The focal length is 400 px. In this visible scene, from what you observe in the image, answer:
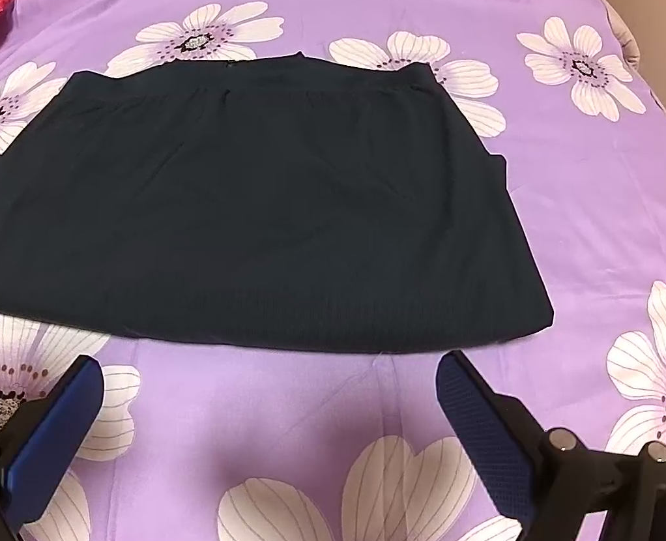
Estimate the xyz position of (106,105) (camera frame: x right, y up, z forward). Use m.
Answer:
(-0.253, 0.187, 0.373)

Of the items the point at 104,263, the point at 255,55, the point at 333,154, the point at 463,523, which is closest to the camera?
the point at 463,523

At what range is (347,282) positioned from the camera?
0.262m

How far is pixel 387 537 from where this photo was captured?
0.216 m

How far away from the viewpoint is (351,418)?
25.6cm

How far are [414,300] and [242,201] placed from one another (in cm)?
14.8

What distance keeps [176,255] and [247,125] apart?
0.489ft

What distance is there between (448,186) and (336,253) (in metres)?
0.111

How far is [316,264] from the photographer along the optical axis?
26.8 centimetres

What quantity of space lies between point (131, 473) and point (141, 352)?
9.1cm

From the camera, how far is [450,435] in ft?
0.823

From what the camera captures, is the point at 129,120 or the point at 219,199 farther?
the point at 129,120

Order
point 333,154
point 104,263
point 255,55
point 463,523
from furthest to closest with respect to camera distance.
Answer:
point 255,55 > point 333,154 > point 104,263 > point 463,523

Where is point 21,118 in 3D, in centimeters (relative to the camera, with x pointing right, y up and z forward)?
(-42.2, 20.5, 39.5)

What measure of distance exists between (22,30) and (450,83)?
0.794m

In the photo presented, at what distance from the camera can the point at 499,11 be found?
1.763 ft

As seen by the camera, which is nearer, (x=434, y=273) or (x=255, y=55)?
(x=434, y=273)

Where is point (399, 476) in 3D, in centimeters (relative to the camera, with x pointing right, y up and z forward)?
(4.7, -13.5, 23.7)

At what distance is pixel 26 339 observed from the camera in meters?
0.259

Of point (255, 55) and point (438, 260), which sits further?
point (255, 55)

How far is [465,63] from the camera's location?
18.10 inches

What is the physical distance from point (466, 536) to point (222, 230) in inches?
10.99

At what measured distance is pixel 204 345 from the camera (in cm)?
27.3
